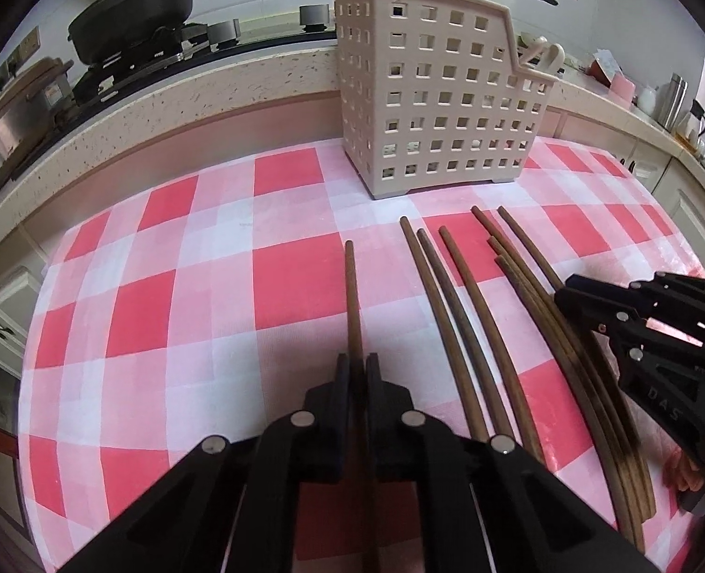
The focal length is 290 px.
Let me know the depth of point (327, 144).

approx. 248 millimeters

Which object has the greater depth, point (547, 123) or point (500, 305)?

point (547, 123)

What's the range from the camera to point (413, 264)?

approx. 166 millimeters

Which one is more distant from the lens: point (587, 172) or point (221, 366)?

point (587, 172)

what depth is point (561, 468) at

approx. 93 millimeters

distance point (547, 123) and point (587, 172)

approx. 85 millimeters

